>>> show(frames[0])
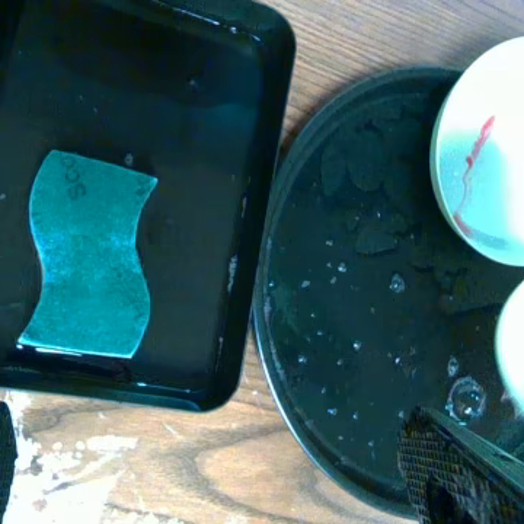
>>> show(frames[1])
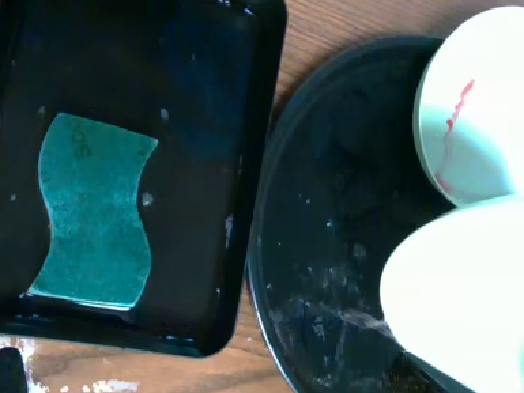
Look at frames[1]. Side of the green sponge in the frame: left.
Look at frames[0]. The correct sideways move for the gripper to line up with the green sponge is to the left.
